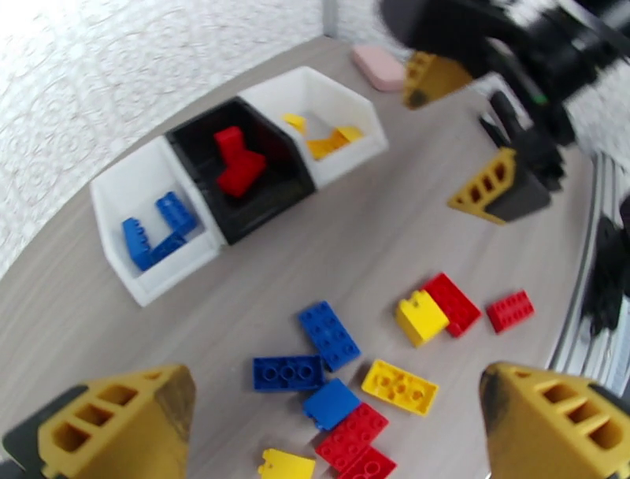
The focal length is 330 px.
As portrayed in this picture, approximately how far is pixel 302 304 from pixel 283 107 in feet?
1.004

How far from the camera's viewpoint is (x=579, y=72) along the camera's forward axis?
4.87 inches

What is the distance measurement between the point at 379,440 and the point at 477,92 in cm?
61.8

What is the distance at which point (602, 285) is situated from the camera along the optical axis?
1.000 feet

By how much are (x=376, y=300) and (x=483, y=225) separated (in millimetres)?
173

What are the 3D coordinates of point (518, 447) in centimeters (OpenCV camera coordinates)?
(5.1, 6.0, 6.1)

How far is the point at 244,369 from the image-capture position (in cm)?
28.9

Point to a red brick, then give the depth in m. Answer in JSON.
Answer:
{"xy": [371, 464], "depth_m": 0.219}

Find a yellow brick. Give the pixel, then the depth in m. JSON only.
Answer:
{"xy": [284, 466], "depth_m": 0.210}

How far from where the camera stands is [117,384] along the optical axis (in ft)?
0.225

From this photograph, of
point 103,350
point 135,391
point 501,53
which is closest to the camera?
point 135,391

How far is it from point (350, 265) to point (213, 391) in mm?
197

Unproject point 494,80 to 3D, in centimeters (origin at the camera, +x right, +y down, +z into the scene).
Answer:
(35.2, -31.9, 58.5)

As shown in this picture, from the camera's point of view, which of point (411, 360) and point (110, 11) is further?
point (110, 11)

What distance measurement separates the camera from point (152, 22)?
40.9 cm

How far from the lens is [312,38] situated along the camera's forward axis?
0.725 metres

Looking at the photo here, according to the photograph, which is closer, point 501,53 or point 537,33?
point 537,33

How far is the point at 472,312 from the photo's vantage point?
0.976 feet

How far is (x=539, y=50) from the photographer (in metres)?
0.132
